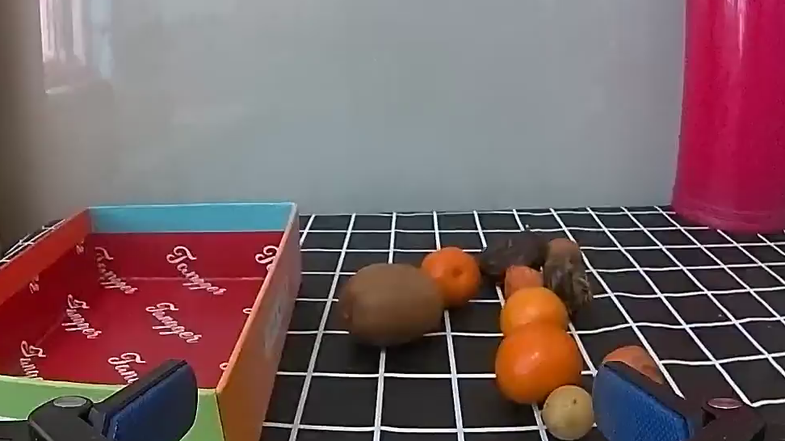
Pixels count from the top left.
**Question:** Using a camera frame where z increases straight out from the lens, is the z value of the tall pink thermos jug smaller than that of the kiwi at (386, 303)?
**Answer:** no

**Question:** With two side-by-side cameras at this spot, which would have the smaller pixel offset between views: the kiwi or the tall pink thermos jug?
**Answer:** the tall pink thermos jug

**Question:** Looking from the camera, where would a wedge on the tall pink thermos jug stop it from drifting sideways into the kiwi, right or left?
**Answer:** left

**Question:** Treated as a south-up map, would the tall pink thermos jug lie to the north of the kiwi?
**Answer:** no

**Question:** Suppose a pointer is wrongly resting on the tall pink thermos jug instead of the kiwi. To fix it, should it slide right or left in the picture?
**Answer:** left

